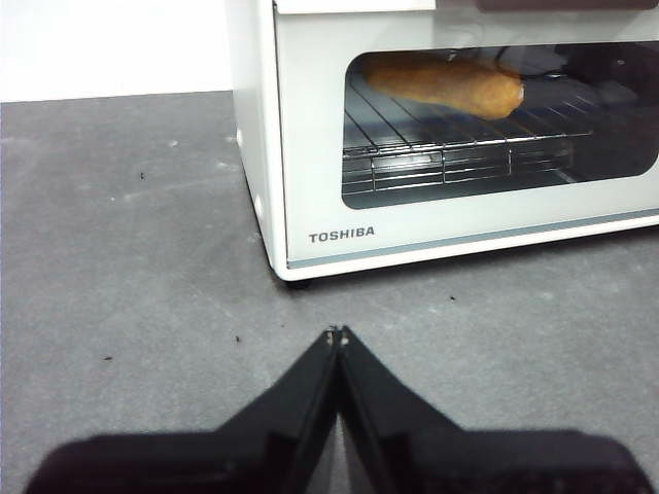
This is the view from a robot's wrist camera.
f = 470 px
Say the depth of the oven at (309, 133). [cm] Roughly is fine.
Roughly 24 centimetres from the viewpoint.

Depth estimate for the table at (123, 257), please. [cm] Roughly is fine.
35 centimetres from the camera.

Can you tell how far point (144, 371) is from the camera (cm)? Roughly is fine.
Estimated at 26 centimetres.

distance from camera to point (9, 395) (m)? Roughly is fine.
It's roughly 0.25 metres from the lens.

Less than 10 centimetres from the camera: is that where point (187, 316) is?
no

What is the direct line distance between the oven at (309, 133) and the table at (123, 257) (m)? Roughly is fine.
Looks like 0.19 metres.

